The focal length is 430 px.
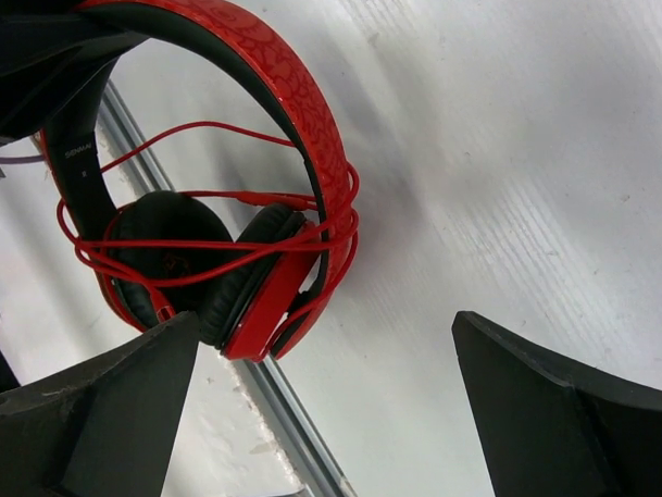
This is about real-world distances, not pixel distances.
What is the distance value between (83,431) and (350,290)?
0.21 meters

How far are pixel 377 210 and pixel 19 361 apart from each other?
2.635 feet

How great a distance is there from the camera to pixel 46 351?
0.66 metres

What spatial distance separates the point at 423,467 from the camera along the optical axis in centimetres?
29.6

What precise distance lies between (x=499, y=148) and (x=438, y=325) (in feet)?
0.35

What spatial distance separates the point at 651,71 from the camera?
0.17 metres

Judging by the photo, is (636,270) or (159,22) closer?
(159,22)

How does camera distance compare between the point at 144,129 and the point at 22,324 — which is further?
the point at 22,324

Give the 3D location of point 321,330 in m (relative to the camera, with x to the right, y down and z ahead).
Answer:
(-0.007, 0.059, 0.310)

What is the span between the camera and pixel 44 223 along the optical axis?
0.51 m

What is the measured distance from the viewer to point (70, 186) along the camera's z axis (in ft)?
0.76

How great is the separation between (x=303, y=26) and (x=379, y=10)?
0.05 metres

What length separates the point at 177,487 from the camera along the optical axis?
1.740ft

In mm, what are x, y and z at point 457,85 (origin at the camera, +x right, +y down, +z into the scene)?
(62, -80, 207)

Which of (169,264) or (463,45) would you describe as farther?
(169,264)

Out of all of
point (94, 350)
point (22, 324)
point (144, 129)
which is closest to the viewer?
point (144, 129)

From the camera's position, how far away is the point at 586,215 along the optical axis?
194 mm

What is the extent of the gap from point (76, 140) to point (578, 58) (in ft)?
0.81

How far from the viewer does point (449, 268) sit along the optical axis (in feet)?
0.79

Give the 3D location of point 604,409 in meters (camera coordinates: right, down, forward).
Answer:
(0.045, 0.026, 0.069)

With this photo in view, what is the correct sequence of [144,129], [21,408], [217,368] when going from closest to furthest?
[21,408], [144,129], [217,368]

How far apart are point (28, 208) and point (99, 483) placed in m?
0.55

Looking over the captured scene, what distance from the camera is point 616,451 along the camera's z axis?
0.07 m
